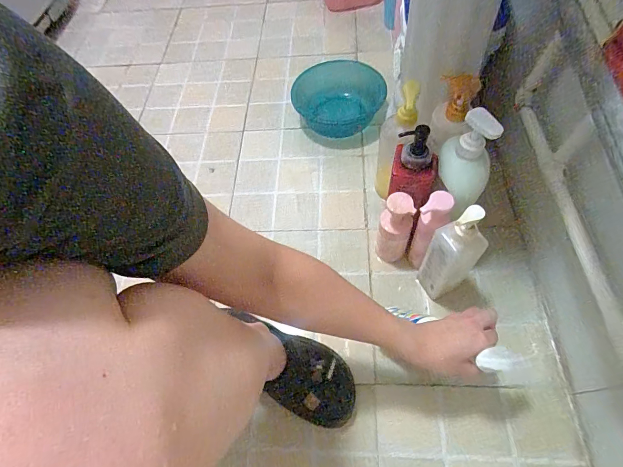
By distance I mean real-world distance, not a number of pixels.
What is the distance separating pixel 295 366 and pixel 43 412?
1.398ft

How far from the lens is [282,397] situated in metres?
0.504

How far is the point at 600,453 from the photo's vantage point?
0.499 m

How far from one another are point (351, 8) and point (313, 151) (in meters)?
0.628

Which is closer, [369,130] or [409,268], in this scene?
[409,268]

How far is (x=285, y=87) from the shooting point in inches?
37.43

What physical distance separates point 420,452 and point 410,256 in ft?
1.086

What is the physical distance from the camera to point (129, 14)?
111.8 centimetres

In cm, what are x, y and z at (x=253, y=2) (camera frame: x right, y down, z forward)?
(-19.7, -78.4, 118.9)

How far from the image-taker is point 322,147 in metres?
0.866

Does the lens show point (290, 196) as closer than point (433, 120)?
No

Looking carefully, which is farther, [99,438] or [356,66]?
[356,66]

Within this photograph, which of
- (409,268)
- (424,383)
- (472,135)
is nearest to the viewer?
(472,135)

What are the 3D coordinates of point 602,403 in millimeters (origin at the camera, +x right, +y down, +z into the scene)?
(427, 249, 514)

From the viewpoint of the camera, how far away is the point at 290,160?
84.7 centimetres

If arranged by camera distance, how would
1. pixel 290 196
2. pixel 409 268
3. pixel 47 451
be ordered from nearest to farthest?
pixel 47 451
pixel 409 268
pixel 290 196

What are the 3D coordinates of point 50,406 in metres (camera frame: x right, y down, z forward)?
(-0.086, 0.057, 0.116)

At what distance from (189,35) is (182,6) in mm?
154

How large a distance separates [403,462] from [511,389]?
208 mm

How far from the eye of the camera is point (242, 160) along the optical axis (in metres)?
0.844

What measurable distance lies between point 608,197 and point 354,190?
44.3cm

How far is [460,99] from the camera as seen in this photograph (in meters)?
0.567

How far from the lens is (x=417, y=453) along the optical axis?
1.767ft
